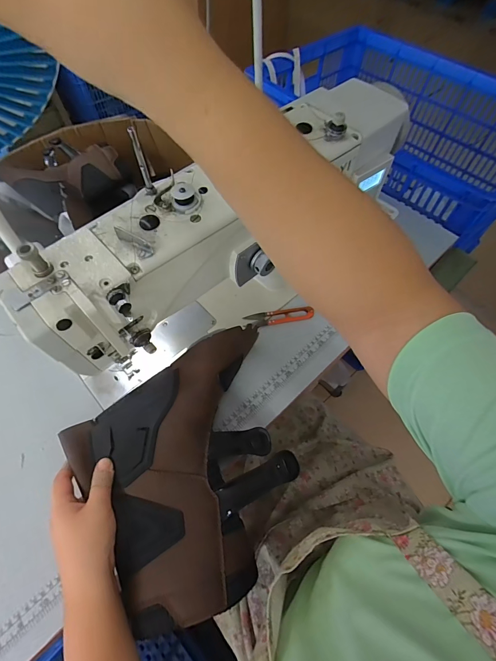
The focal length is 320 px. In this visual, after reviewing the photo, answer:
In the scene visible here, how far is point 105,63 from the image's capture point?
13.8 cm

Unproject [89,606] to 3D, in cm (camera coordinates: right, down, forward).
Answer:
(-14.8, 25.7, 30.2)

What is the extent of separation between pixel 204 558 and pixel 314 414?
1.254ft

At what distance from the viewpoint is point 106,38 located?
130 mm

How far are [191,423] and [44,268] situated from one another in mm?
227

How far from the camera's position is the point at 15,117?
0.212 meters

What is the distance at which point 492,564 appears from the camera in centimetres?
18.8

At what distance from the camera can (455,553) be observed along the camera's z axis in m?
0.214

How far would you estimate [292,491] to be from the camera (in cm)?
57.2

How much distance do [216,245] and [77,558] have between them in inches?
13.69

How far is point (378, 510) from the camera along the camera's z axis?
49.9 cm

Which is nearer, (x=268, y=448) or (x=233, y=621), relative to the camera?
(x=268, y=448)

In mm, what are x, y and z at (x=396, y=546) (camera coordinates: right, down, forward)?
(117, 171, 257)

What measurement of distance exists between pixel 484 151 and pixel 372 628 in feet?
3.643

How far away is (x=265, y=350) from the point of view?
524mm

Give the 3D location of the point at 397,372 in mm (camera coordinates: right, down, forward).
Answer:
(107, 30, 233)

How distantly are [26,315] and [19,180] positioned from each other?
0.704 m

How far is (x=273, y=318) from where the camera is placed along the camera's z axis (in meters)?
0.548

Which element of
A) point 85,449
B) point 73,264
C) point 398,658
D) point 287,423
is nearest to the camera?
point 398,658

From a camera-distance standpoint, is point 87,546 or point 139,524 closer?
point 87,546

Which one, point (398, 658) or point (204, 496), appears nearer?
point (398, 658)

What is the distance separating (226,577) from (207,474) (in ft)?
0.335

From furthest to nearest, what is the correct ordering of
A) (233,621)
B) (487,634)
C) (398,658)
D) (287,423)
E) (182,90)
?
(287,423) → (233,621) → (398,658) → (487,634) → (182,90)
